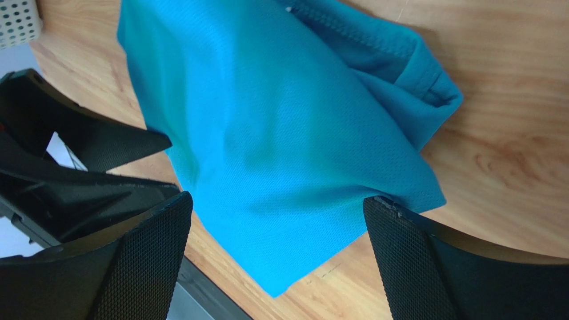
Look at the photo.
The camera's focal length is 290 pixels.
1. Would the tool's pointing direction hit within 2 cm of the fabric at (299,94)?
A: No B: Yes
A
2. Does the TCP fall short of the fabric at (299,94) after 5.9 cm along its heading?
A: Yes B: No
B
